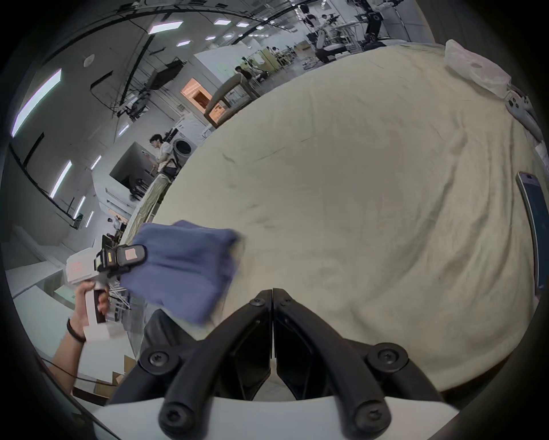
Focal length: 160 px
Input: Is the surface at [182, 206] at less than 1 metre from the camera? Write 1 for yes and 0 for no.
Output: 1
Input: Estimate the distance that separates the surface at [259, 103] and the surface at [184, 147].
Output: approximately 262.8 centimetres
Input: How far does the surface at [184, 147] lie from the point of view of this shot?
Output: approximately 260.3 centimetres
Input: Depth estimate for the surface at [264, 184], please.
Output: approximately 28.8 centimetres
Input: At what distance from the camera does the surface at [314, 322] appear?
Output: approximately 6.7 centimetres
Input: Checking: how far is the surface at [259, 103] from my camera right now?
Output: approximately 71.0 centimetres
